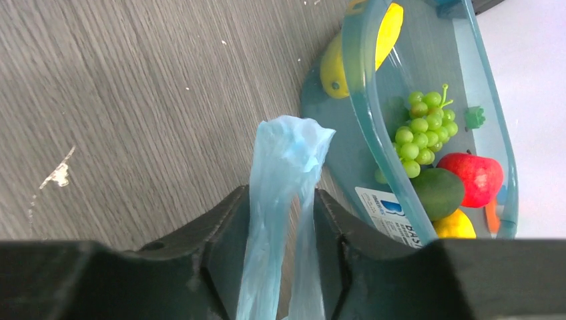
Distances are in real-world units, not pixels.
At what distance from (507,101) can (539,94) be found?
44 mm

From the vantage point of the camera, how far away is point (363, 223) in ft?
0.316

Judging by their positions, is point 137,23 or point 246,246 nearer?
point 246,246

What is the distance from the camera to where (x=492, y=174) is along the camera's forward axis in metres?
0.356

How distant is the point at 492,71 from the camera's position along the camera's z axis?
515 mm

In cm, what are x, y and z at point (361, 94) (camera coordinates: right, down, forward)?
(4.4, -3.8, 16.4)

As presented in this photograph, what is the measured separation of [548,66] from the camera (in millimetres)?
465

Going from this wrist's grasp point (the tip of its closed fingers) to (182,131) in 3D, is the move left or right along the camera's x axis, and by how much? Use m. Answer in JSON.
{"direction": "left", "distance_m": 0.060}

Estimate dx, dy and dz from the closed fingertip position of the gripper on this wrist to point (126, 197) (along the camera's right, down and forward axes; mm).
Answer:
(-83, 3, 6)

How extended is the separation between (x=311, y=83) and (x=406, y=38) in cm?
21.5

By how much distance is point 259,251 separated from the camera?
137mm

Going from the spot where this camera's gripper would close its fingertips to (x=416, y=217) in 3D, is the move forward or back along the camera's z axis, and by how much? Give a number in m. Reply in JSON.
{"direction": "forward", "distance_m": 0.047}

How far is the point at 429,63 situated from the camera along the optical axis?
0.429m

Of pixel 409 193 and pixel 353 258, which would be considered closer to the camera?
pixel 353 258

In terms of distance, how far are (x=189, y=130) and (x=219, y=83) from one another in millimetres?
41

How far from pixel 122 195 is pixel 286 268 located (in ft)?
0.418

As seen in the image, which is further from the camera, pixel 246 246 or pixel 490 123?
pixel 490 123

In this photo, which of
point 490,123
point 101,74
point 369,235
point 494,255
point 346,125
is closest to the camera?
point 494,255

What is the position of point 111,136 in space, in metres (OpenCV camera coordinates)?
(-0.092, -0.013, 0.153)

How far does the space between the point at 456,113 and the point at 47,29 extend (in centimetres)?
54.2

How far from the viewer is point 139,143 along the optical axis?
16.1cm

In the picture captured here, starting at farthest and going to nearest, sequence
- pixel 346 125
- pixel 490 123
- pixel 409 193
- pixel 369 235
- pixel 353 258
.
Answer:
1. pixel 490 123
2. pixel 346 125
3. pixel 409 193
4. pixel 369 235
5. pixel 353 258

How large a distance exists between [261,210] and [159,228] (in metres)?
0.069

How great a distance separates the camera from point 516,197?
0.393 m

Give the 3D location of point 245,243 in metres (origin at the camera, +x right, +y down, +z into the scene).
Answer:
(-0.019, 0.040, 0.142)

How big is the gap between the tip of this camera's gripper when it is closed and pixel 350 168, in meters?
0.154

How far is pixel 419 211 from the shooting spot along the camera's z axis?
0.644 feet
